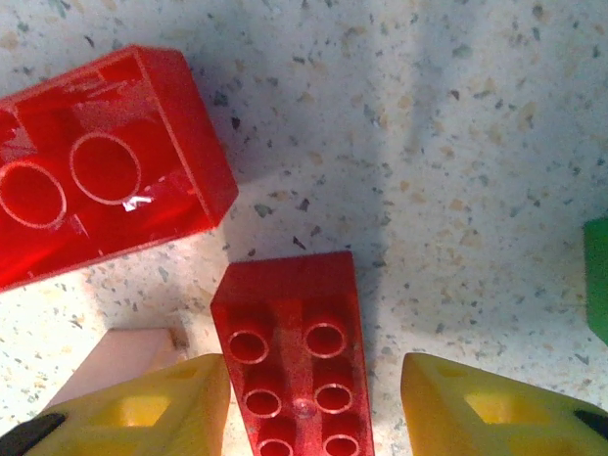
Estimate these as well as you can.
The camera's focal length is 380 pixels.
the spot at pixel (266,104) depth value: 83 mm
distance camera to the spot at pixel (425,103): 81 mm
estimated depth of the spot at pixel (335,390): 87 mm
